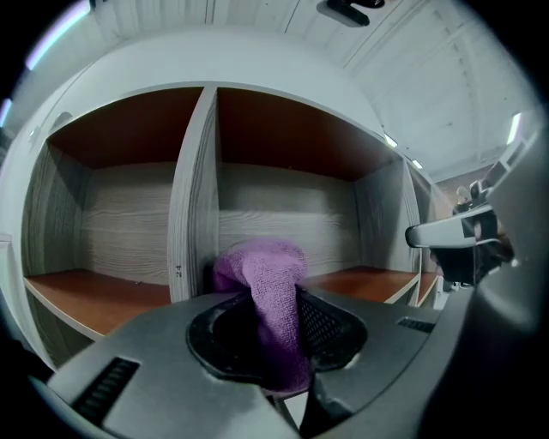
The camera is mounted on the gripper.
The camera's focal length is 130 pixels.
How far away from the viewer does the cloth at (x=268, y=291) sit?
7 centimetres
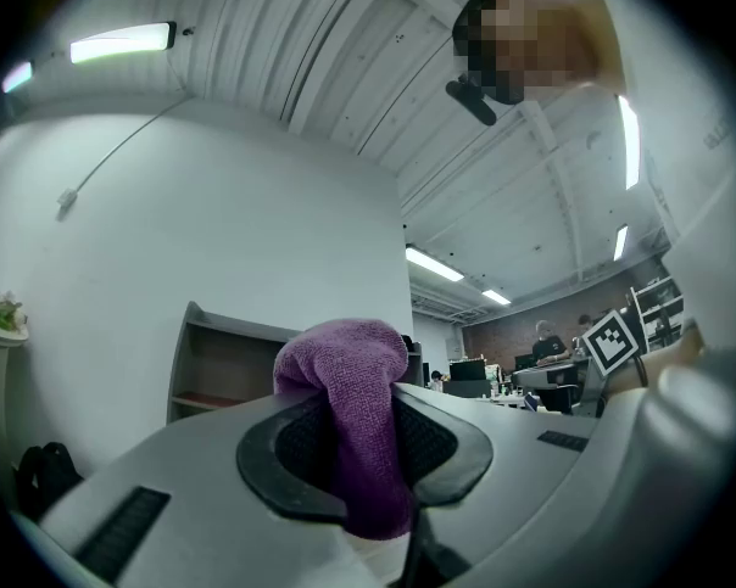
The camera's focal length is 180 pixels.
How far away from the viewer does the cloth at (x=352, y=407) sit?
8 centimetres
